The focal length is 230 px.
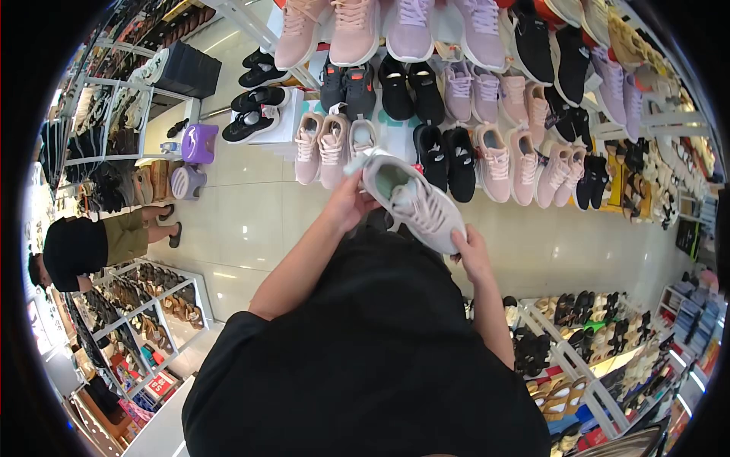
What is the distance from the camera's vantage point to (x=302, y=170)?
0.73m

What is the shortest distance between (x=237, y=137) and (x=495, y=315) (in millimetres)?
1020

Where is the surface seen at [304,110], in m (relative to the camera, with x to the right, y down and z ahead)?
(-0.266, -0.476, 0.700)

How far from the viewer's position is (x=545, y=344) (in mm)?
857

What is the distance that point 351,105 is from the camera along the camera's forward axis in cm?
69.2

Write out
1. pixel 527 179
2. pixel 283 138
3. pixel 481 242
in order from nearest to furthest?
pixel 481 242
pixel 527 179
pixel 283 138

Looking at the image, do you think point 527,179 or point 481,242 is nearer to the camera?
point 481,242

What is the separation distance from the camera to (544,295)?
1465mm

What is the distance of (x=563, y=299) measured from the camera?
4.116ft

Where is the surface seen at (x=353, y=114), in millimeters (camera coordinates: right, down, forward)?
(-86, -436, 697)

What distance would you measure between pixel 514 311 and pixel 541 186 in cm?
89.5

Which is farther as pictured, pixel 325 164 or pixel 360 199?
pixel 325 164

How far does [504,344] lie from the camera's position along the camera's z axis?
0.36 metres

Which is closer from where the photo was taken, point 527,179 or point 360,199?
point 360,199

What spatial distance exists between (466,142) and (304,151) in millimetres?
510

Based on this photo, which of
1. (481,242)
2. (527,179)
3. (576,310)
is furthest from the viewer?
(576,310)

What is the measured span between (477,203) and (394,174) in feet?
3.58

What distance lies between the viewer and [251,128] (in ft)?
2.28

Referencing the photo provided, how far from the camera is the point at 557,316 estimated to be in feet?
4.39

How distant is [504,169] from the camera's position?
63.6 centimetres

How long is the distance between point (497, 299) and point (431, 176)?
0.42 meters

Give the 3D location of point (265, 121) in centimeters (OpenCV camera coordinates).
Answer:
(-40.8, -43.8, 68.1)

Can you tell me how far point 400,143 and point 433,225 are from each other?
456mm
